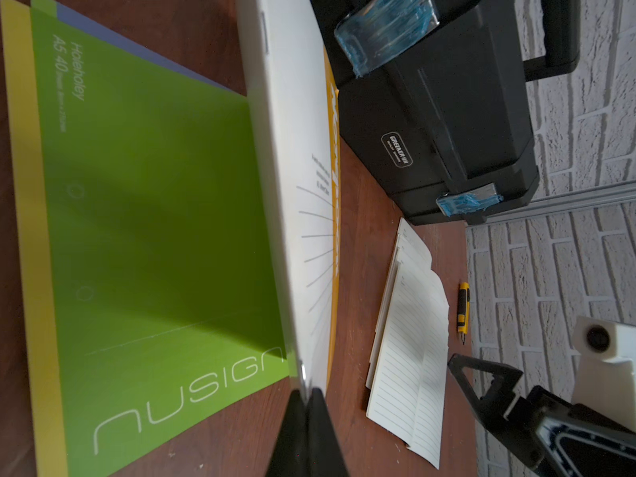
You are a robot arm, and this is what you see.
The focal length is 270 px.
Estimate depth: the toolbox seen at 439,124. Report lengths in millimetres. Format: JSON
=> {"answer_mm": 292}
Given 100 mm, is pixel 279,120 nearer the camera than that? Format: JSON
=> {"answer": true}
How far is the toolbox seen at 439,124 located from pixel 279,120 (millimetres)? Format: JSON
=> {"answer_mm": 269}
